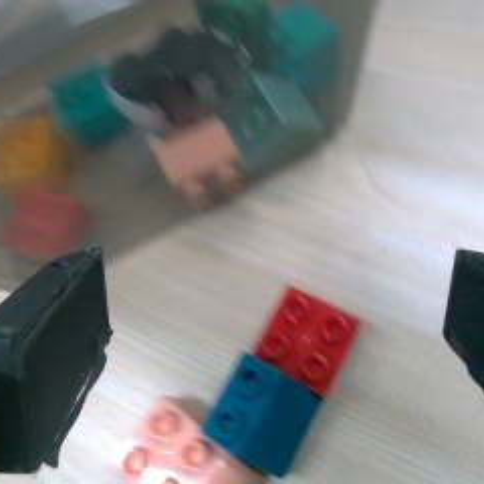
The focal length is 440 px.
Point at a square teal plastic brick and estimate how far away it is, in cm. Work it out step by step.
Pixel: (91, 119)
Edges: (59, 118), (108, 99)
Span in the image = √((108 − 59)² + (118 − 99)²) = 53 px
True span ≈ 1.5 cm
Depth = focal length × true span / span in the image = 440 × 1.5 / 53 = 12.5 cm
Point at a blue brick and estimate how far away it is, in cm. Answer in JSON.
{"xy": [261, 418], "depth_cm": 14.9}
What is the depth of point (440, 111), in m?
0.216
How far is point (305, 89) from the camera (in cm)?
17.4
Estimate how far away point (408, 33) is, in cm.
23.8
